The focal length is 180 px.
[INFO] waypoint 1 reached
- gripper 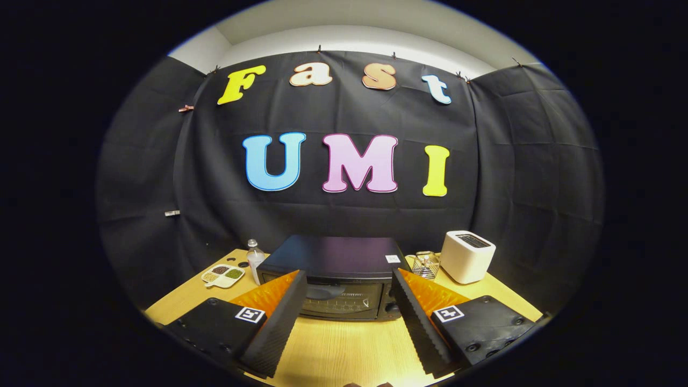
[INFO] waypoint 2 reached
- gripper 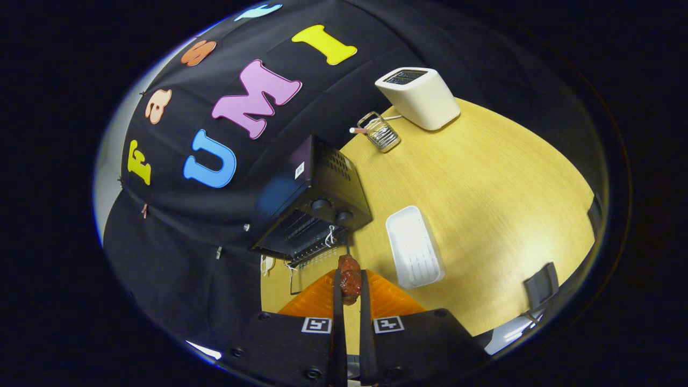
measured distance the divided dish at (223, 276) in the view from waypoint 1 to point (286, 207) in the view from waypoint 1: 480 mm
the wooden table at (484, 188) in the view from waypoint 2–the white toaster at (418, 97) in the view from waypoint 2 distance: 254 mm
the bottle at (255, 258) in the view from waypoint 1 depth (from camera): 428 mm
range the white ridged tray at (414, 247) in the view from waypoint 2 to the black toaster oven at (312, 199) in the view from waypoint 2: 200 mm
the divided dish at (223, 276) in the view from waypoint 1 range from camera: 436 mm
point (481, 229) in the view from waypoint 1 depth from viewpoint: 849 mm
